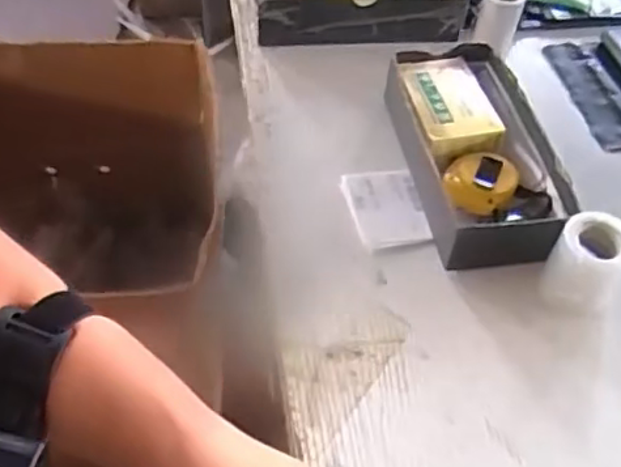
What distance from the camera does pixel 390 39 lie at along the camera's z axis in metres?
0.776

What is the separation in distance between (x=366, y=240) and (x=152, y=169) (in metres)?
0.878

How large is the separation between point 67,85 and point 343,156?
73.8cm

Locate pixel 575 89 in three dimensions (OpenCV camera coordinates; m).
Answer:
(0.267, -0.145, 0.744)

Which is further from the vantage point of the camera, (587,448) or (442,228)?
(442,228)

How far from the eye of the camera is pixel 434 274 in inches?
23.28

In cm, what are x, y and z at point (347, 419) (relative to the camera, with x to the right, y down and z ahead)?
(2.5, 12.9, 51.5)

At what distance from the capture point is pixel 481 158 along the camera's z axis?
0.619 m

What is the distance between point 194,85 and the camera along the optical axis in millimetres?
1236

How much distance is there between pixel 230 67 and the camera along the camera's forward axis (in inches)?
82.58

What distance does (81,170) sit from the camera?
1.406 metres

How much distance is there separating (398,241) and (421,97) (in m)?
0.138

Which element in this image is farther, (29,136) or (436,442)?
(29,136)

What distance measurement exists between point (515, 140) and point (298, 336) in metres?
0.253

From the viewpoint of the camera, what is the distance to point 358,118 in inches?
27.37

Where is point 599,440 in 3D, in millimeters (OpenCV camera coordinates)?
(199, 142, 516)

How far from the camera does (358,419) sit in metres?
0.517

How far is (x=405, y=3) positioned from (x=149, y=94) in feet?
2.111

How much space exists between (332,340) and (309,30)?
0.357 meters

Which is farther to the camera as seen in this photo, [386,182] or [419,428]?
[386,182]

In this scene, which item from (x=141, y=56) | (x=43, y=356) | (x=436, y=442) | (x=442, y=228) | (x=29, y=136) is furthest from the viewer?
(x=29, y=136)

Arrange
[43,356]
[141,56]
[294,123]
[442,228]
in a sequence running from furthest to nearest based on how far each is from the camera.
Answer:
[141,56]
[294,123]
[442,228]
[43,356]

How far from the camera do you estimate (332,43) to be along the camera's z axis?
774mm
